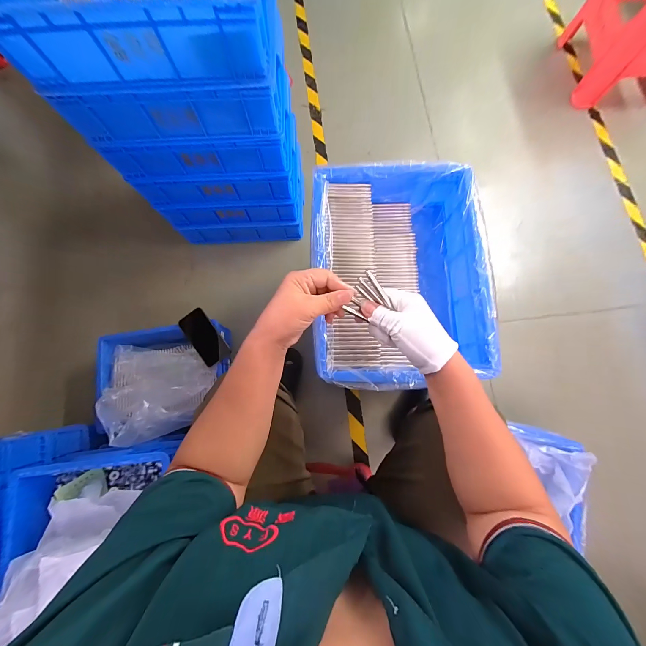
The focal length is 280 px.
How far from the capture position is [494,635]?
18.2cm

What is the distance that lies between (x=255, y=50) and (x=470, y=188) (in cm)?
42.4

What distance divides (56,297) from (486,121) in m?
1.721

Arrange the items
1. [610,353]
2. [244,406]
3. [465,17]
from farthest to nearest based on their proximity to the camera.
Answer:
[465,17]
[610,353]
[244,406]

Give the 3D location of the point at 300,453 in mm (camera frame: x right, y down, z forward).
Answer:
(-38, 222, 471)

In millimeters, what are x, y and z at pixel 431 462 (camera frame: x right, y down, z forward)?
(161, 208, 414)

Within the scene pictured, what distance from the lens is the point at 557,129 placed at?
1006mm

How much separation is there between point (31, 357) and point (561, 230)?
184.4 centimetres

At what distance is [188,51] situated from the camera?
0.425 meters

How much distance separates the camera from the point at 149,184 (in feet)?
2.241

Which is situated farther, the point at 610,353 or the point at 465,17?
the point at 465,17

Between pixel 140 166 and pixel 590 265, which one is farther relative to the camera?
pixel 590 265

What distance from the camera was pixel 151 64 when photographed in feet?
1.462

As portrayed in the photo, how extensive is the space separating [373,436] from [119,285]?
3.644 ft

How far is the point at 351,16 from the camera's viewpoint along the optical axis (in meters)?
0.944

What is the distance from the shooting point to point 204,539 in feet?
0.697

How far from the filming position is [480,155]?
108.1 cm

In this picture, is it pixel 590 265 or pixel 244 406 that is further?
pixel 590 265

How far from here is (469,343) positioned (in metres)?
0.524

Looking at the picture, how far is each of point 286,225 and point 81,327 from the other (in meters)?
0.869

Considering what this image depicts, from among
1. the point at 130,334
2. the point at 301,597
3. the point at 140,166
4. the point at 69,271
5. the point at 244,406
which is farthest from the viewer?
the point at 69,271

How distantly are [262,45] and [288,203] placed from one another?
0.356m

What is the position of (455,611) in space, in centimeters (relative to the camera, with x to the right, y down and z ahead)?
(9.2, 20.1, 19.4)
